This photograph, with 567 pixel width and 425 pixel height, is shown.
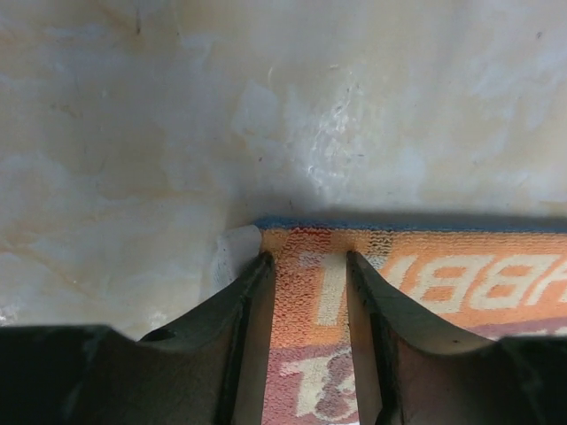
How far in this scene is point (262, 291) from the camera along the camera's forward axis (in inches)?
4.46

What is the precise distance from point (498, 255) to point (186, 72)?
160mm

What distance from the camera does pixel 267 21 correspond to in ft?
0.371

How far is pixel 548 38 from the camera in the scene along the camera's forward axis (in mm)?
135

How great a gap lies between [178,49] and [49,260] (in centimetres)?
8.2

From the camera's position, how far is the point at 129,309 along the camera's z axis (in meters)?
0.150

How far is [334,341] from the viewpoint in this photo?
0.188m

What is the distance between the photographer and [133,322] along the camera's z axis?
15.3 cm

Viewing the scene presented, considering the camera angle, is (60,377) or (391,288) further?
(391,288)

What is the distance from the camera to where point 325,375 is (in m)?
0.201

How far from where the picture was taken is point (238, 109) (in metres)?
0.123

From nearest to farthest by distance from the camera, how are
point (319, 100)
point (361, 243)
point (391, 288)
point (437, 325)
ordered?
point (437, 325)
point (391, 288)
point (319, 100)
point (361, 243)

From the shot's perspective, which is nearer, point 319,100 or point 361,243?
point 319,100

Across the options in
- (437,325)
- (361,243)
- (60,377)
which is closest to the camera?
(60,377)

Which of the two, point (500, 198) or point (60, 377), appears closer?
point (60, 377)

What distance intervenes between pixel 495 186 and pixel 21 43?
0.176m

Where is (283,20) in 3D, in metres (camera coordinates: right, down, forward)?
(0.000, -0.057, 0.114)

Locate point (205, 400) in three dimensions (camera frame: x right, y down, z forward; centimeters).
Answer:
(-1.1, 2.8, 5.8)

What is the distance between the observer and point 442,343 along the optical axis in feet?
0.211

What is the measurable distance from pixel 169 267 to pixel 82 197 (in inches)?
1.53

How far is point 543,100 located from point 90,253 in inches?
7.17

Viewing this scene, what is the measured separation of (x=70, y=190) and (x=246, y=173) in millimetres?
55

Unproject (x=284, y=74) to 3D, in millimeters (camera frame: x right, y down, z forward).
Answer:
(1, -44, 121)
